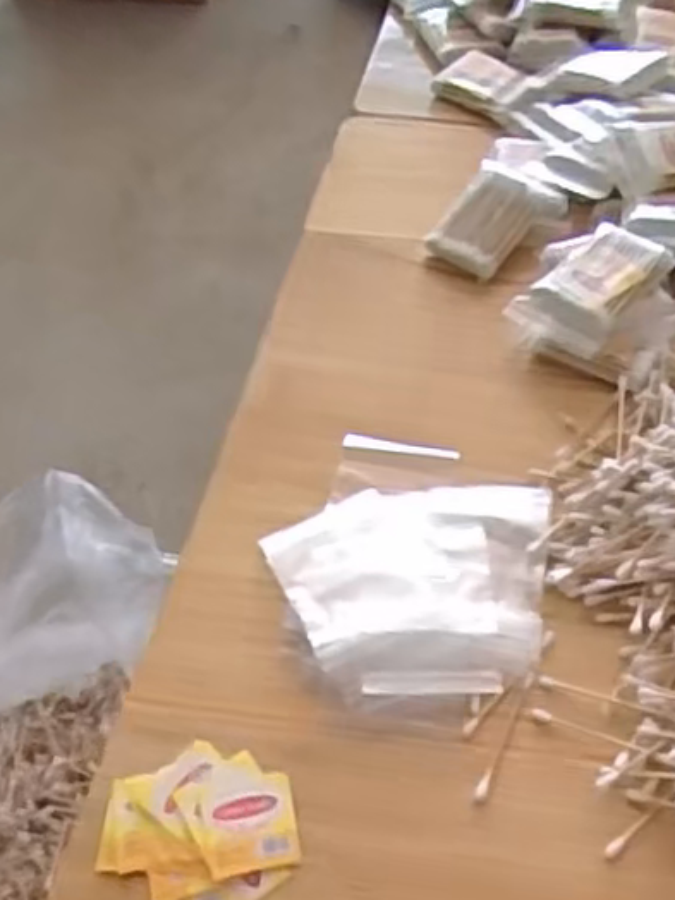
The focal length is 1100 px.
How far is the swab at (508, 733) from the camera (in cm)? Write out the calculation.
Opposite edges: (530, 676), (476, 806)
Actual size ≈ 6.4 cm
Size in the image = √((530 − 476)² + (806 − 676)²) = 141 px
Depth = focal length × actual size ÷ size in the image = 1100 × 6.4 ÷ 141 = 49.9 cm
